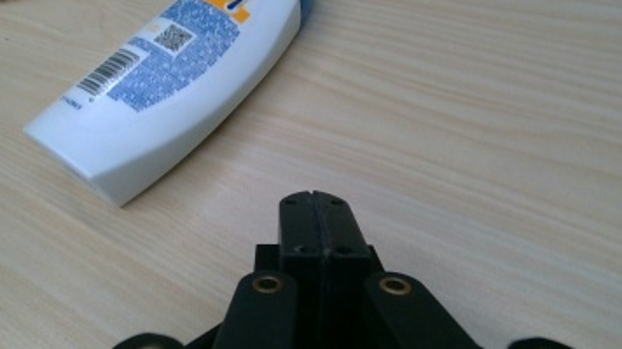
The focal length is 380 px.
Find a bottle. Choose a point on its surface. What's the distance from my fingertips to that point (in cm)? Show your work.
Where the fingertips would meet: pixel (302, 215), depth ≈ 11.2 cm
Bottle: pixel (145, 107), depth ≈ 15.2 cm
Forward = object depth - fingertip depth = 15.2 - 11.2 = 4.0 cm
Right of the fingertips ≈ -5.9 cm
Down from the fingertips ≈ -4.1 cm
Distance = sqrt(forward^2 + right^2 + down^2) = sqrt(4.0^2 + (-5.9)^2 + (-4.1)^2) = 8.2 cm
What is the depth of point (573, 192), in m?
0.150
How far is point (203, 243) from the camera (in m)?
0.155
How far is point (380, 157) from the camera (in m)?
0.166
